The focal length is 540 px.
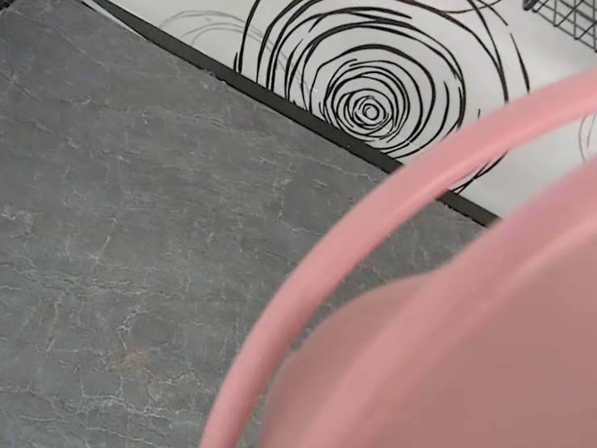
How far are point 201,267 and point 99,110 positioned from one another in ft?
0.578

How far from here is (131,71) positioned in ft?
1.756

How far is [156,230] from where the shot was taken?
476 mm

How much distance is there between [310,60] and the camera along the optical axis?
58.6cm

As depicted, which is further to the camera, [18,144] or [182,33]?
[182,33]

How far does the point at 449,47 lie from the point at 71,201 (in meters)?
0.384

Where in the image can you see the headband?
(542,367)

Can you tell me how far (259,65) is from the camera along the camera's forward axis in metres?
0.606

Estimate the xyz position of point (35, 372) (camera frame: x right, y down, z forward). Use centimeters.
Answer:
(-19.8, 10.2, 39.5)

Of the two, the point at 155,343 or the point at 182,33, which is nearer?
the point at 155,343

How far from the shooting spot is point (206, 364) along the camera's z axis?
0.445 metres

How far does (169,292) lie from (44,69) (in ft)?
0.793

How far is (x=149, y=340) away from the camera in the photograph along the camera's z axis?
436 mm

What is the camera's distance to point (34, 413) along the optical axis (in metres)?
0.384

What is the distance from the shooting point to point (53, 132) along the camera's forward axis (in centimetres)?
47.6

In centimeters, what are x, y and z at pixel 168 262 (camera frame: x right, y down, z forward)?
(-11.7, 3.1, 46.9)

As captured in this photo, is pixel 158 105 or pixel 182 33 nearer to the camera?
pixel 158 105

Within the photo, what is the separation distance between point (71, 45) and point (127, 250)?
8.51 inches
